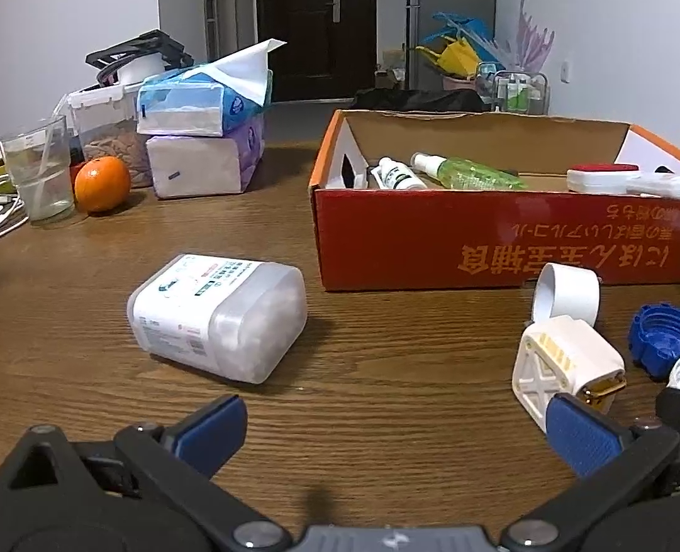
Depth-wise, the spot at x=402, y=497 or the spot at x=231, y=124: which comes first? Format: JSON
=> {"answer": "spot at x=402, y=497"}
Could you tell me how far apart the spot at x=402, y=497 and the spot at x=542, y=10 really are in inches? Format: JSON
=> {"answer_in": 89.5}
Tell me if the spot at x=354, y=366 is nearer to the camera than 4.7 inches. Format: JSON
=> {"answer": false}
